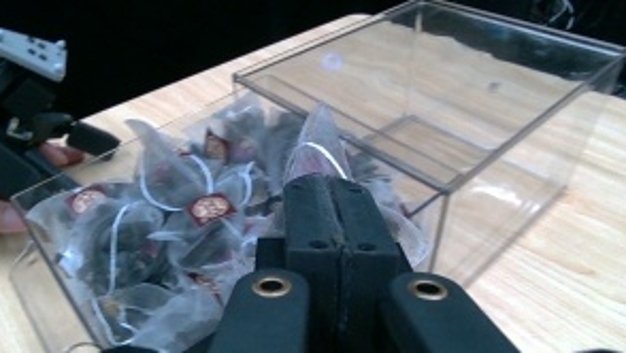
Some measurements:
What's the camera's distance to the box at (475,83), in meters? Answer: I'd estimate 0.380 m.
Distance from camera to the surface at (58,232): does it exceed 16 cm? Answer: Yes.
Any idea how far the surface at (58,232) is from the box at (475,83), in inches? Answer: roughly 12.5 in
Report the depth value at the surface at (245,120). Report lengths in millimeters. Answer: The surface at (245,120) sits about 256 mm away.
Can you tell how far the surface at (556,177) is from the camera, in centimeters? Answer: Depth: 32.4 cm.
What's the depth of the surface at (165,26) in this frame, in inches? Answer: It's about 49.1 in away.
